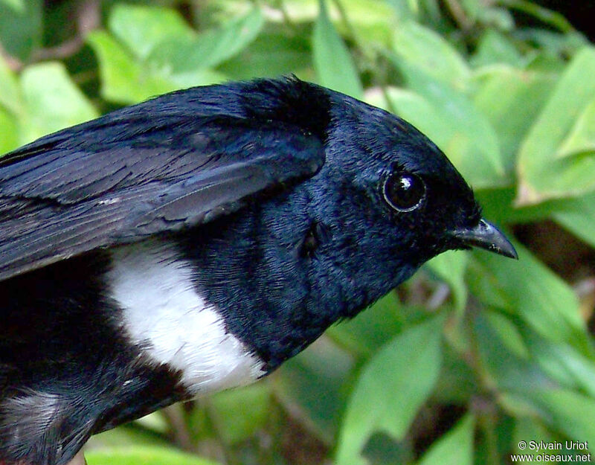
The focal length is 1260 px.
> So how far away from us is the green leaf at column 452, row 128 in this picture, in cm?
Approx. 22.0 cm
